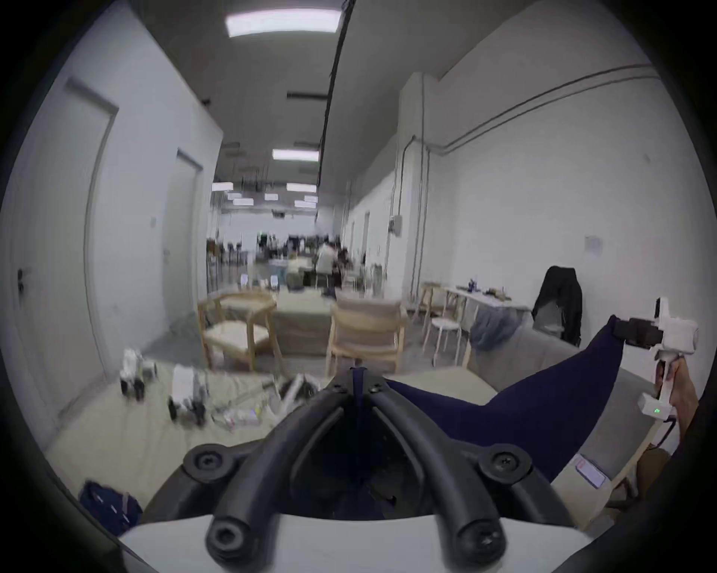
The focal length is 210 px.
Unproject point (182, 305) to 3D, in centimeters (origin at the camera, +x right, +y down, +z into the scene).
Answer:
(-259.4, 26.5, 242.4)

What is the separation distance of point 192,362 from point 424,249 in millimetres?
3837

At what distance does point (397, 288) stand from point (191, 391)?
3781 mm

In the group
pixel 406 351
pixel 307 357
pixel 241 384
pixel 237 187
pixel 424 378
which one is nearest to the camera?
pixel 241 384

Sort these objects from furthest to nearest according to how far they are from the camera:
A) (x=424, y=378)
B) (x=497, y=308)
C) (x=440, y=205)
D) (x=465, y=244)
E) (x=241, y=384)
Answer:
(x=440, y=205)
(x=465, y=244)
(x=497, y=308)
(x=424, y=378)
(x=241, y=384)

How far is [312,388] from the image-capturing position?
79.1 centimetres

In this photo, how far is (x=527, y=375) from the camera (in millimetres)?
714

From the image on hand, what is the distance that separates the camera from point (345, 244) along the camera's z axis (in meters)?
8.122

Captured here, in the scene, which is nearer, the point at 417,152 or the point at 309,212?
the point at 417,152

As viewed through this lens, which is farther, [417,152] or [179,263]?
[417,152]

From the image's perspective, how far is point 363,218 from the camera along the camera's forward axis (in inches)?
272.91

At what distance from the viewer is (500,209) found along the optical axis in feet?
7.475

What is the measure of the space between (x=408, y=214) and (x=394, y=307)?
286.6cm

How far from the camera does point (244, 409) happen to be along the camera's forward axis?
67.4 centimetres

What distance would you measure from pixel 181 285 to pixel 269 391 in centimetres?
272.3

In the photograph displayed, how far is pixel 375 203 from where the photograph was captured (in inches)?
225.98

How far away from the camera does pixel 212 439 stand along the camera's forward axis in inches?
19.12

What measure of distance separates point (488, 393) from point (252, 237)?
310.90 inches

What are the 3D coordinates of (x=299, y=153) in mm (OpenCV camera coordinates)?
(-1521, -3437, 4623)

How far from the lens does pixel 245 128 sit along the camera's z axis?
5.346 metres

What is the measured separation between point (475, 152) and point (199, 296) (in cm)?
506.2

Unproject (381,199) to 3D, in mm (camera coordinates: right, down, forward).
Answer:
(596, -2281, 5160)
